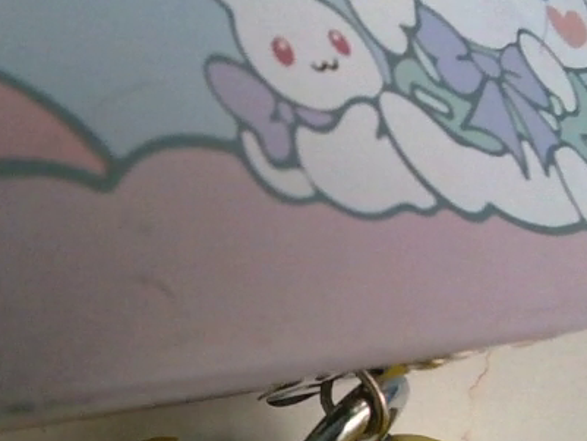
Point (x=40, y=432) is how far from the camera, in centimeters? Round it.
9 centimeters
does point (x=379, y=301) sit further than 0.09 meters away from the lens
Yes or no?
no
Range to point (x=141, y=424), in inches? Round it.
4 inches
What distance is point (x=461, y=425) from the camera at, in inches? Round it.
6 inches
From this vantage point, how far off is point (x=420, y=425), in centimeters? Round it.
14 centimeters
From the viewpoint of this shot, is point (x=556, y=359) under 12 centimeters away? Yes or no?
no
